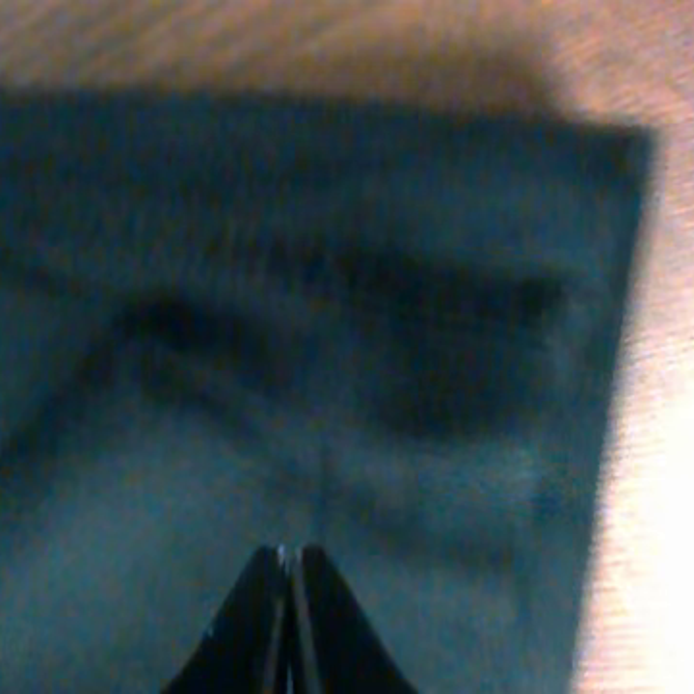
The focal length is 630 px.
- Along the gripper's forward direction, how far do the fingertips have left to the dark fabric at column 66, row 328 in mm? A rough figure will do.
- 63 mm.
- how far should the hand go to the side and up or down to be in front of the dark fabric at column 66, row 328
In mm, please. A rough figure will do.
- Left by 53 mm, up by 14 mm.
